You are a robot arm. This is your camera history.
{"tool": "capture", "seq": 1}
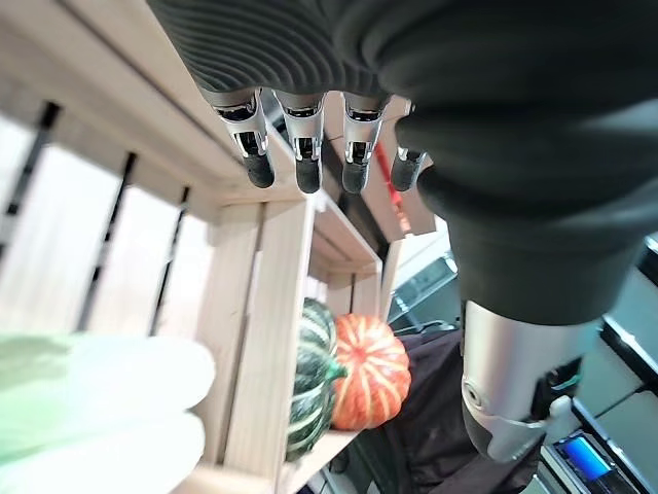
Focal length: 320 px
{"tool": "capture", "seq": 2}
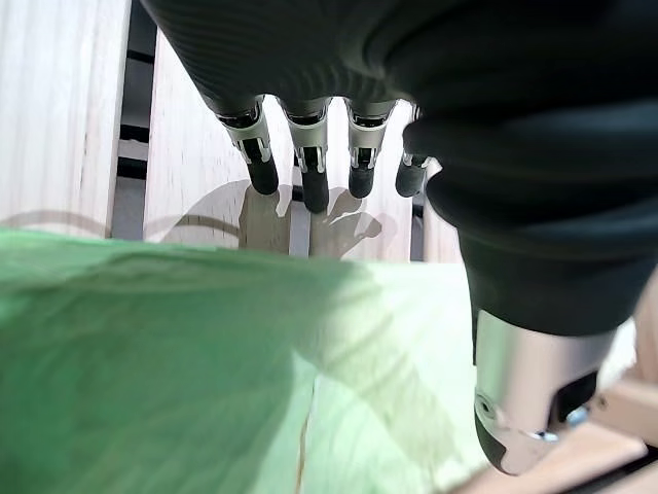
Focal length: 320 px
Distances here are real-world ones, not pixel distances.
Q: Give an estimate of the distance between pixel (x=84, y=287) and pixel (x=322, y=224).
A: ~4.4 in
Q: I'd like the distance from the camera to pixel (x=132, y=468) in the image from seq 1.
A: ~10.1 in
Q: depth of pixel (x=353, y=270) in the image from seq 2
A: ~7.2 in
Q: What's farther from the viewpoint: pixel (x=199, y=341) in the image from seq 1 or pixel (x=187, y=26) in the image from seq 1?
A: pixel (x=199, y=341) in the image from seq 1
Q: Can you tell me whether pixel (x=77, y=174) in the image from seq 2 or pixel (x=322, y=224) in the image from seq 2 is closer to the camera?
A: pixel (x=77, y=174) in the image from seq 2
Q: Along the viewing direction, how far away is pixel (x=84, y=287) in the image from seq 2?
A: ~4.3 in
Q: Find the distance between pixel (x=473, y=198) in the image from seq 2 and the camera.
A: ~2.3 in
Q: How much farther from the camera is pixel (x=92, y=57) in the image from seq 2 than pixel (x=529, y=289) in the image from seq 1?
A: 2.5 in
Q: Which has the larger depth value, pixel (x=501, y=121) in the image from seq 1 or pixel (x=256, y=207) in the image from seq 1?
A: pixel (x=256, y=207) in the image from seq 1
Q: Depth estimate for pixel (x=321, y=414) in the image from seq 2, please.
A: ~5.7 in
